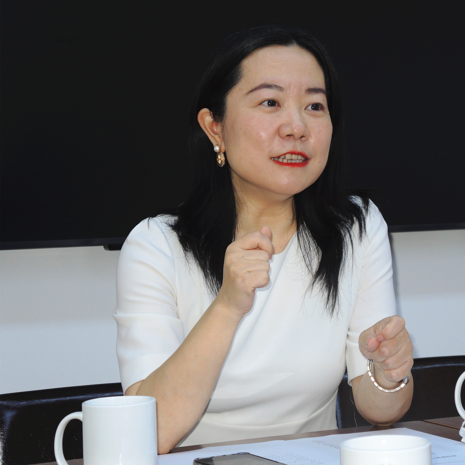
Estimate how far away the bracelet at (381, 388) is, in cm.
188.0
